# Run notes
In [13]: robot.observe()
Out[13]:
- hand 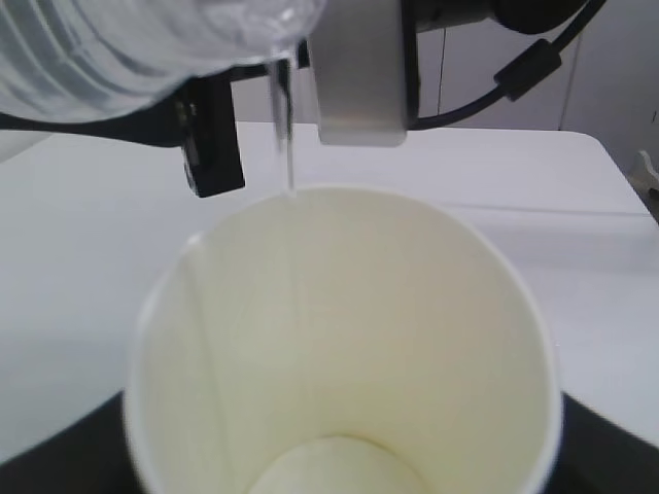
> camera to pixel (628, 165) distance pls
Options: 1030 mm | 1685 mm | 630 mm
1685 mm
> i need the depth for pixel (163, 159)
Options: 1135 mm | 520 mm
520 mm
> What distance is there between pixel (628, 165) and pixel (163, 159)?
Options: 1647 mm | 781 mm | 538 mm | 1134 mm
1647 mm
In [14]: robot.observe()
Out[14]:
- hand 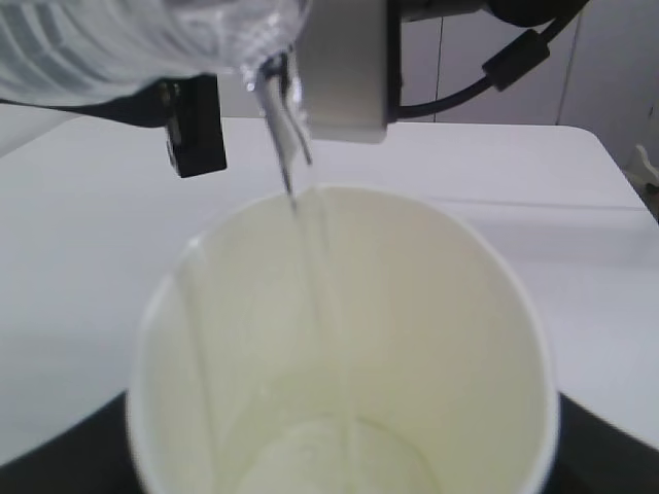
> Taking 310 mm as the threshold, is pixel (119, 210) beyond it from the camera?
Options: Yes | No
Yes
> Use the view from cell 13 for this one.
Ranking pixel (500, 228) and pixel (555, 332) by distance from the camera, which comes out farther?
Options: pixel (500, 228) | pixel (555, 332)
pixel (500, 228)
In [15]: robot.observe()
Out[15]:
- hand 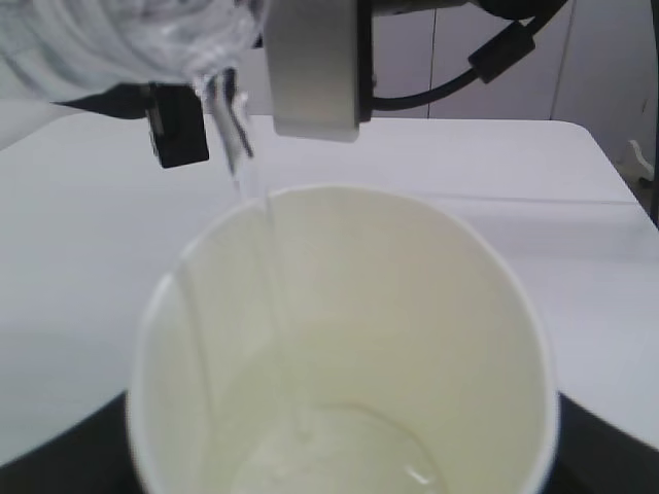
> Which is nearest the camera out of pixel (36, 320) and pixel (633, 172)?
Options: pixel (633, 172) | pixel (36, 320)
pixel (36, 320)
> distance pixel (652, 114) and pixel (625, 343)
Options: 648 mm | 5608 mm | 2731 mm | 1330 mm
1330 mm
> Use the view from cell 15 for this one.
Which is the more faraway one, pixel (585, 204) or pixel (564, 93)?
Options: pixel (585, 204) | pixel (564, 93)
pixel (564, 93)
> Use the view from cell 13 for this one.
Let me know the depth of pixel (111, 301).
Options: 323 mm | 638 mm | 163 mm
323 mm
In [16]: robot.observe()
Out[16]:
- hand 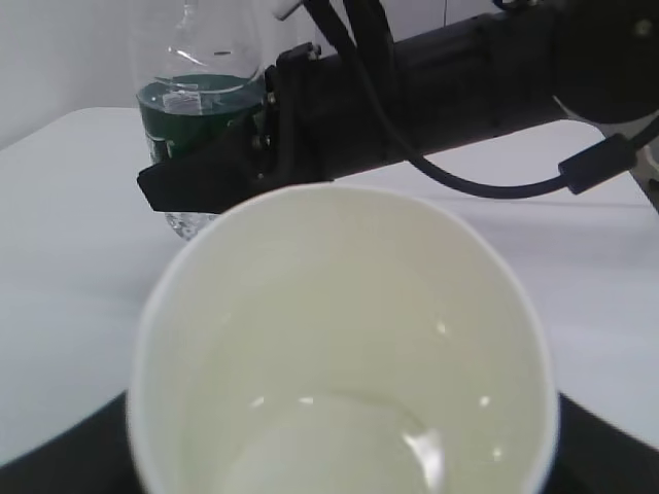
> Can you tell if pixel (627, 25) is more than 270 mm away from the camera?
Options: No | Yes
No
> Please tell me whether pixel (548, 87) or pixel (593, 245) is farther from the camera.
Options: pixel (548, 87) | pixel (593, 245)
pixel (593, 245)
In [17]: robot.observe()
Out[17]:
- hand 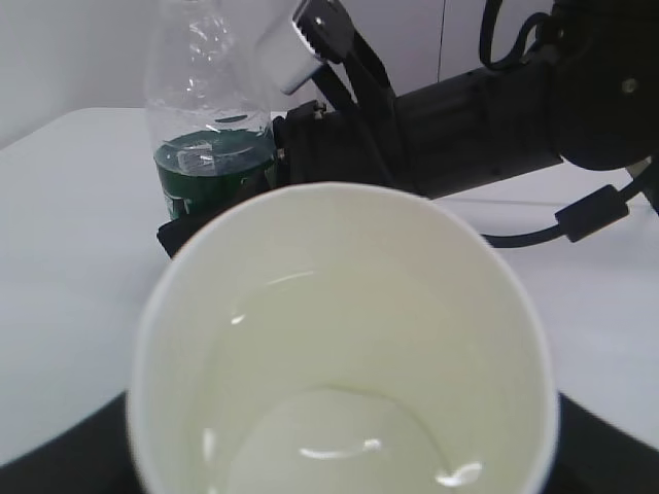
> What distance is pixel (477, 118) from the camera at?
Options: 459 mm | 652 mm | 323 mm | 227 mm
227 mm
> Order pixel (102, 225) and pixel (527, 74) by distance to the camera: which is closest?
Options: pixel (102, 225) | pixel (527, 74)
pixel (527, 74)
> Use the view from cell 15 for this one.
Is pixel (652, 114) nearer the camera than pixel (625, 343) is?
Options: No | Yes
No
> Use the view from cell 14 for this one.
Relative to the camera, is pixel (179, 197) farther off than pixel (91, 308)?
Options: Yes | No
Yes
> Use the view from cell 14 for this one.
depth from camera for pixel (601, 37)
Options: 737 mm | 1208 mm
1208 mm
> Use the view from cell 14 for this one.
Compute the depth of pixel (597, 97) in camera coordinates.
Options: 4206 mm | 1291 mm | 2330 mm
1291 mm
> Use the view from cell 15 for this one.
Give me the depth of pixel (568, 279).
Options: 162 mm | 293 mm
293 mm
